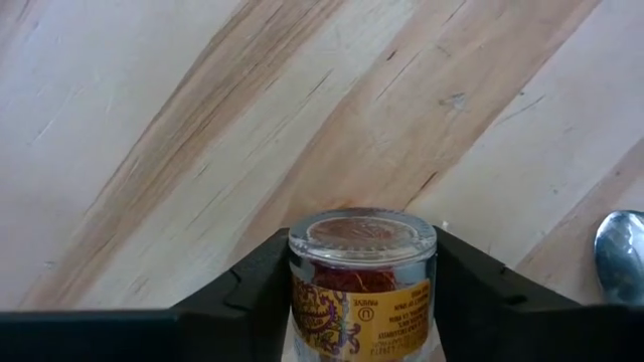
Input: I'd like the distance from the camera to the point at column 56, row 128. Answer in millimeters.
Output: It's about 105 millimeters away.
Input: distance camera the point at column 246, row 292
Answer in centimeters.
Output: Depth: 6.5 centimeters.
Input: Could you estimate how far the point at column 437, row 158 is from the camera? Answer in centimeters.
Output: 10.9 centimeters, roughly.
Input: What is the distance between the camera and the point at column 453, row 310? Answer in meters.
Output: It's roughly 0.078 meters from the lens.
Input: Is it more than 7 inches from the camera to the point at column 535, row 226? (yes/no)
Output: No.
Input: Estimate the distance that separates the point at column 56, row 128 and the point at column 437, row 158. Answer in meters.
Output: It's about 0.125 meters.
